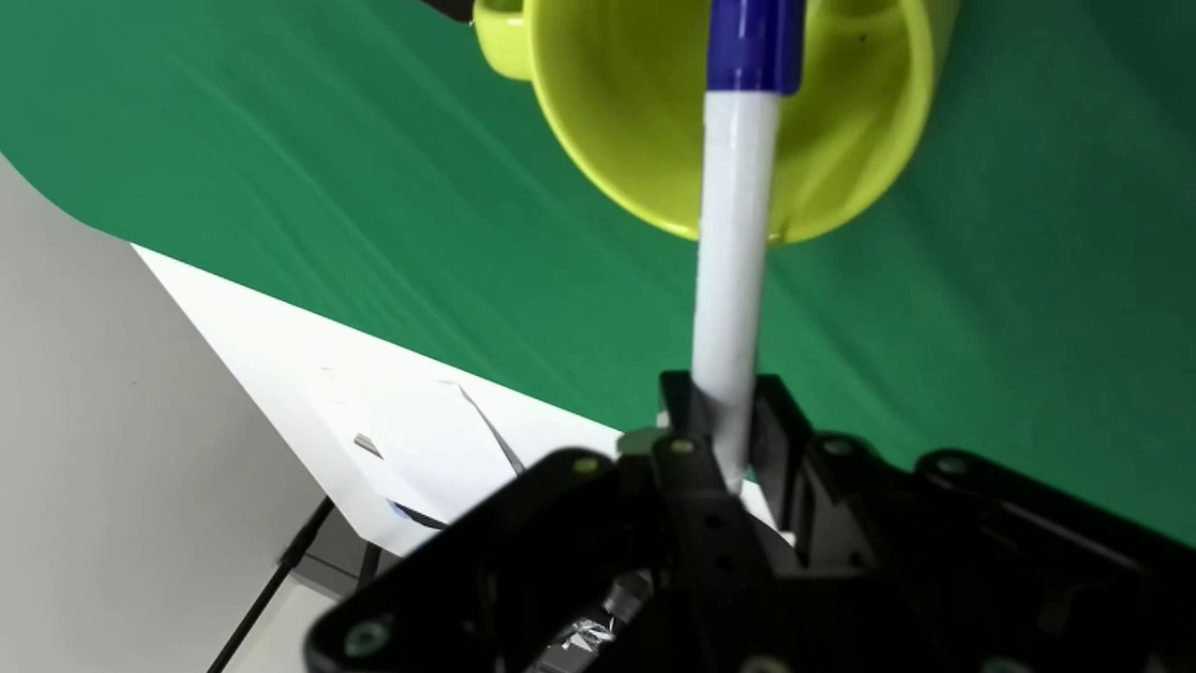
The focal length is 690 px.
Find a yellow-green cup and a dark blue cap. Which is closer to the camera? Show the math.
Yellow-green cup: at (608, 54), depth ≈ 20.0 cm
Dark blue cap: at (753, 54), depth ≈ 13.0 cm
Depths: 13.0 < 20.0
Closer: dark blue cap
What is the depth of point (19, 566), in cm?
124.3
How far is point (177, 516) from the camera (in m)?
1.497
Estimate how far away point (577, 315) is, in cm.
39.0
